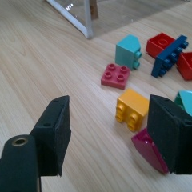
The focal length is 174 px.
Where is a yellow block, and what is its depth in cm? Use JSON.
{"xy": [132, 109], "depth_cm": 16.6}
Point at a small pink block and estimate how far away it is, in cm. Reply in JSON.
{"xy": [116, 75], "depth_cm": 22.3}
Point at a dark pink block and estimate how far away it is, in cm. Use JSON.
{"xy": [148, 150], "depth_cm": 15.2}
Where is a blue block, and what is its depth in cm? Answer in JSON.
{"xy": [169, 56], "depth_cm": 21.4}
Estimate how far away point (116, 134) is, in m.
0.18
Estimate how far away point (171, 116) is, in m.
0.08
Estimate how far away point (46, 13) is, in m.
0.36
